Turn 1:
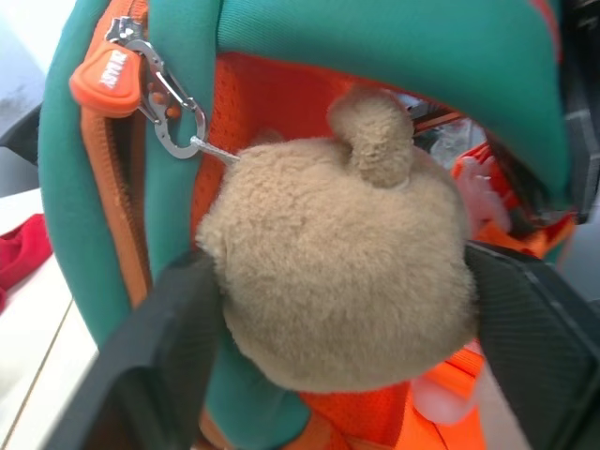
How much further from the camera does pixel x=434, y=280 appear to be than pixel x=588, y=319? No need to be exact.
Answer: 20 millimetres.
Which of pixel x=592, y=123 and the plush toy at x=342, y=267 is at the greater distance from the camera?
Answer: Pixel x=592, y=123.
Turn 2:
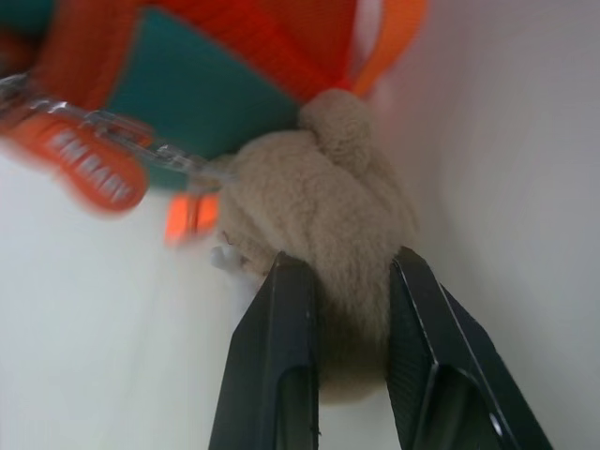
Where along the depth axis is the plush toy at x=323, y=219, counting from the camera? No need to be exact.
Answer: 79 millimetres.
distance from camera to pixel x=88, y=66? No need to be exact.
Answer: 67 millimetres.
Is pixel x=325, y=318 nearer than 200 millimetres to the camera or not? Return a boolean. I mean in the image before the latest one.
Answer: True
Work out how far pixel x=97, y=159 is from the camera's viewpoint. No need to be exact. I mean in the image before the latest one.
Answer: 88 millimetres.
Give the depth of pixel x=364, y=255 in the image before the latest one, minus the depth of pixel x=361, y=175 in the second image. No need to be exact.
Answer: -20 millimetres.
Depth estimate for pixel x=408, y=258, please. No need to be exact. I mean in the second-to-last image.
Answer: 79 millimetres.
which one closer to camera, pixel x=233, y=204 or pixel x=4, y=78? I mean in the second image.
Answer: Pixel x=4, y=78.
